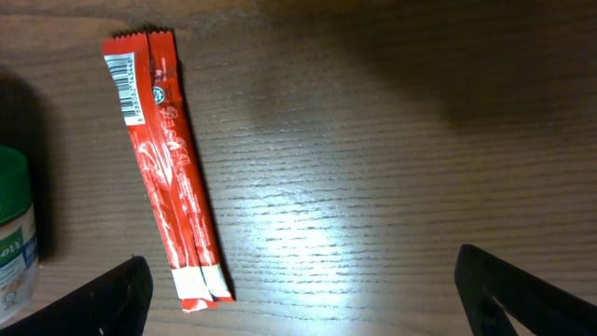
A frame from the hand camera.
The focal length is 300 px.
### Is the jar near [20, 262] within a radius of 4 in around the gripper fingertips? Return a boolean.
false

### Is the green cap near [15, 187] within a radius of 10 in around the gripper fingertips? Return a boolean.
true

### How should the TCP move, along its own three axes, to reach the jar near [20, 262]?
5.8 in to the left; 1.6 in down; 2.0 in forward

